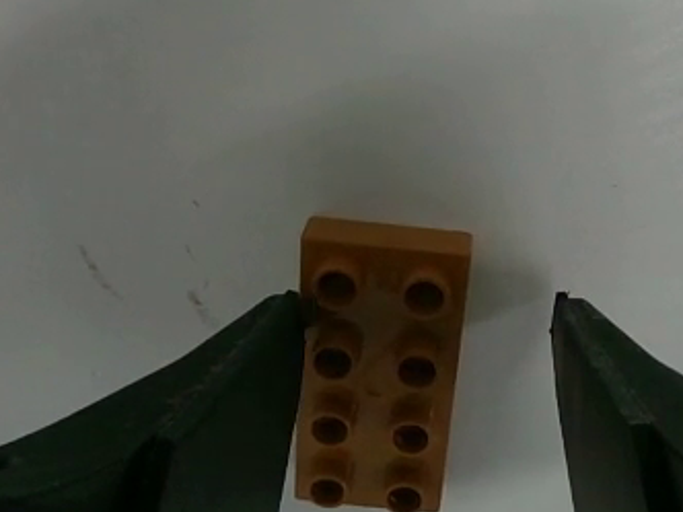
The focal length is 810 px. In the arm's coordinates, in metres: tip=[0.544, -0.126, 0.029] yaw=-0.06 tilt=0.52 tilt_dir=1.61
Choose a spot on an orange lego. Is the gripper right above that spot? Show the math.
Orange lego: pixel (385, 284)
Where the gripper would land: (423, 312)
Gap right in the picture ≈ -0.007 m
Gap up in the picture ≈ 0.005 m
Picture right, in the arm's axes = (cos(yaw), sin(yaw)) = (cos(-0.06), sin(-0.06)) = (0.998, -0.060)
Picture up, in the arm's axes = (-sin(yaw), cos(yaw)) = (0.060, 0.998)
Move = gap right × picture right + gap up × picture up = -0.007 × (0.998, -0.060) + 0.005 × (0.060, 0.998) = (-0.007, 0.005) m
Target = tip + move = (0.544, -0.126) + (-0.007, 0.005) = (0.537, -0.121) m
Length of the move = √((-0.007)² + 0.005²) = 0.009 m
Lined up (within 0.02 m)? 0.009 < 0.02, so yes
